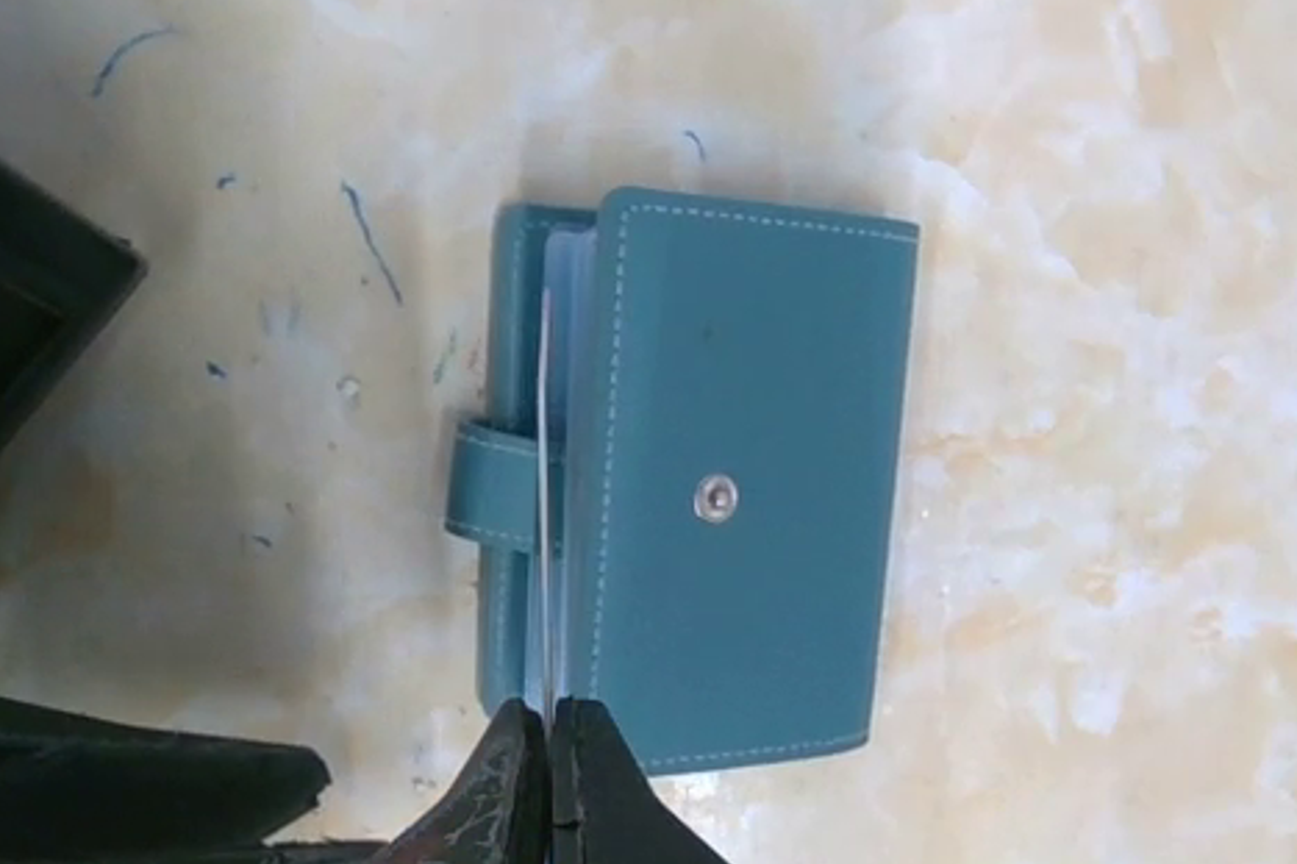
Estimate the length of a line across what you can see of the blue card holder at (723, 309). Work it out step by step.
Real span ≈ 8.4 cm
Edge pixels: (453, 462), (889, 505)
Apparent span = sqrt((889 - 453)^2 + (505 - 462)^2) = 438 px
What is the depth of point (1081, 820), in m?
0.277
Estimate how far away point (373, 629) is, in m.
0.246
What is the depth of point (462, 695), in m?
0.249
